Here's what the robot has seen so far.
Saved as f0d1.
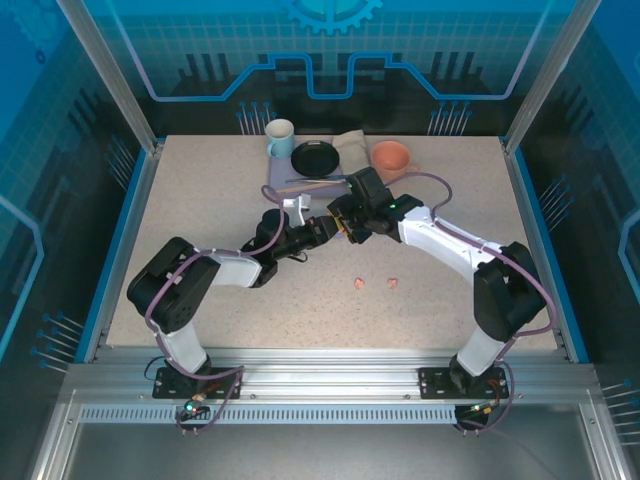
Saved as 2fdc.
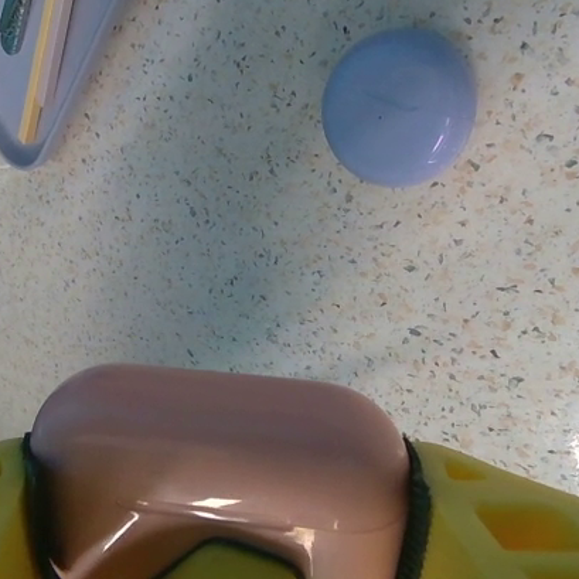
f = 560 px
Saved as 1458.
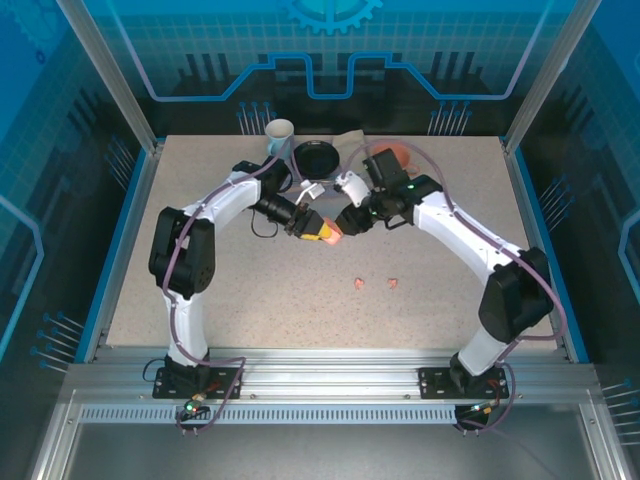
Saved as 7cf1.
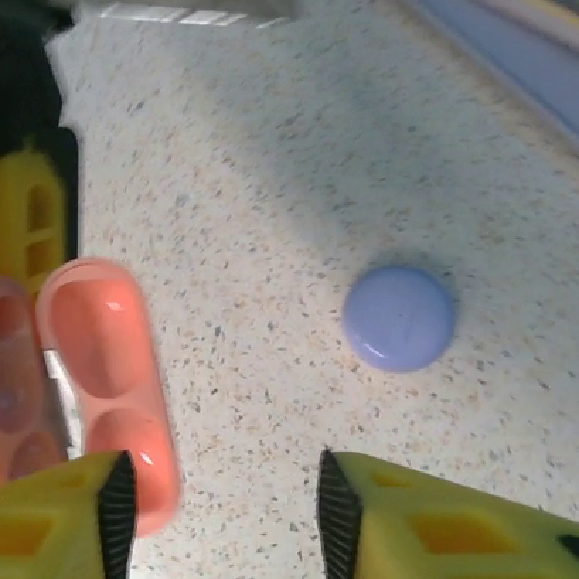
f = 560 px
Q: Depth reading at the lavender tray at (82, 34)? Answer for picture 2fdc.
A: Around 272mm.
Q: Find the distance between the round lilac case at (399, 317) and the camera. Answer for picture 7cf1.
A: The depth is 245mm.
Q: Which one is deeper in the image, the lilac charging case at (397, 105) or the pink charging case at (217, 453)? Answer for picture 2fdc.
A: The lilac charging case is further.
